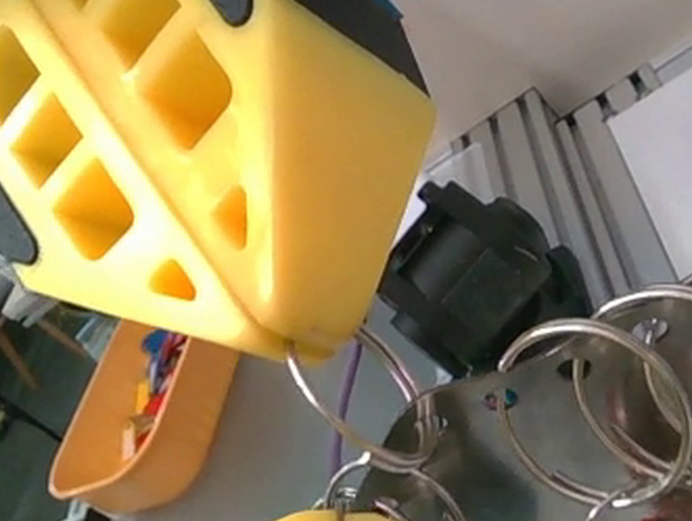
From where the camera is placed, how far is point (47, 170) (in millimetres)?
105

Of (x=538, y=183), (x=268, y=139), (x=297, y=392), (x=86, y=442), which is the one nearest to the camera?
(x=268, y=139)

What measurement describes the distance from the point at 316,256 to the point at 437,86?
653 millimetres

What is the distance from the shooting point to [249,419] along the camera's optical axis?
0.703m

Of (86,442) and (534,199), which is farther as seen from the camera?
(86,442)

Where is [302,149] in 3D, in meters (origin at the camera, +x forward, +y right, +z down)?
(0.089, -0.005, -0.012)

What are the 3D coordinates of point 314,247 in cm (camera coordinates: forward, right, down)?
(9.1, -0.3, -0.1)

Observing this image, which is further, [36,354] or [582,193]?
[36,354]

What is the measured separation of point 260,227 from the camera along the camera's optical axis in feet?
0.287

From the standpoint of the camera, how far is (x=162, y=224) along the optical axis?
0.093 m

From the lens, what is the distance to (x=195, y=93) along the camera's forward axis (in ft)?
0.312

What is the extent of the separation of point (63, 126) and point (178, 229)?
25 mm

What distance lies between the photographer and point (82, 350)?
3.367 m

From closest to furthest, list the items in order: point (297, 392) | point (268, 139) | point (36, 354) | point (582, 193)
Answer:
point (268, 139) → point (582, 193) → point (297, 392) → point (36, 354)

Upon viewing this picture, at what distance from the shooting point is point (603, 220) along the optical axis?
0.563 m

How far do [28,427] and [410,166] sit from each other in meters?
3.614

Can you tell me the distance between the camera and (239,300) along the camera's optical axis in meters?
0.089

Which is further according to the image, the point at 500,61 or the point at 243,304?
the point at 500,61

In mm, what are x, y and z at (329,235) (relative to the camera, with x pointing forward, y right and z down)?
(92, -2, -3)

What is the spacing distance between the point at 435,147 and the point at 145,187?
68.5 cm

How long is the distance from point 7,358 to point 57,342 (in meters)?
0.253

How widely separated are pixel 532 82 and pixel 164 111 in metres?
0.667

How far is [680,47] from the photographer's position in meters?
0.647
